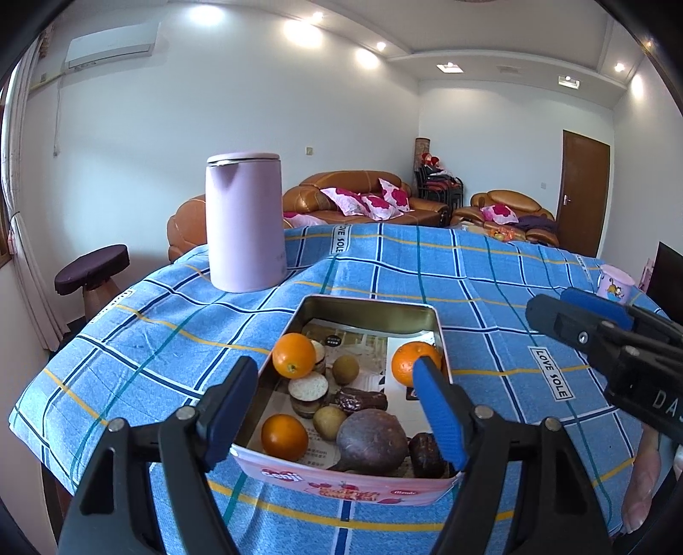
Question: Which is nearest the camera out of the open pink tin near column 367, row 305 and point column 276, row 409?
Answer: Point column 276, row 409

Question: Looking at this photo, is the round brown fruit near column 372, row 440 or the tall pink kettle near column 244, row 222 farther from where the picture was taken?
Answer: The tall pink kettle

Question: Tell me the distance from the viewpoint to point column 404, row 284. Use millimeters.
Answer: 419 mm

Question: In this picture, how far from the camera is point column 181, row 220? Use millimeters.
Answer: 1447 mm

Question: Which is more close to camera, point column 283, row 346 or point column 451, row 407?
Answer: Point column 451, row 407

Question: Measure how far the round brown fruit near column 372, row 440 and the tall pink kettle near column 244, row 222 are from each other. Use millimeters.
Answer: 326 mm

